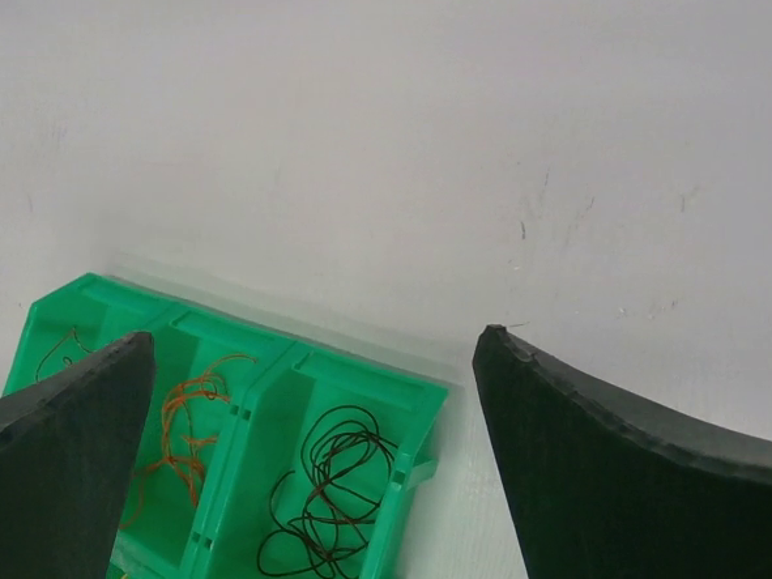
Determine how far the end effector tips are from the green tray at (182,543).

about 341 millimetres

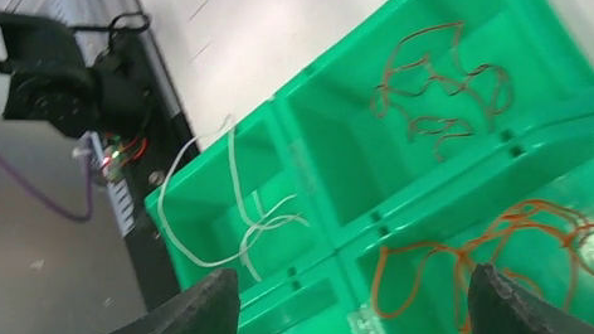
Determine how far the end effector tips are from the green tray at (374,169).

about 272 millimetres

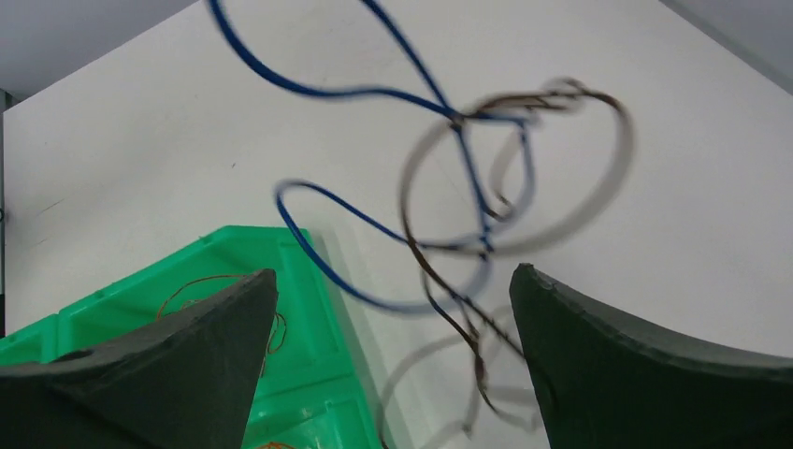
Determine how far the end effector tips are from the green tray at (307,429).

about 201 millimetres

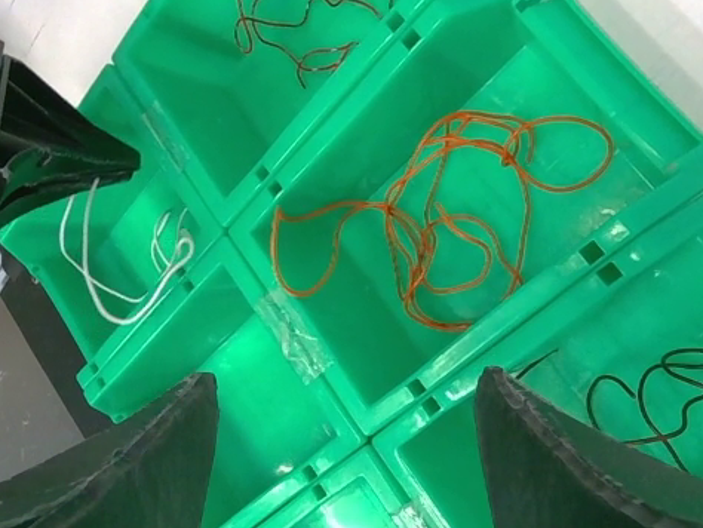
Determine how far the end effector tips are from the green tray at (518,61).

about 225 millimetres

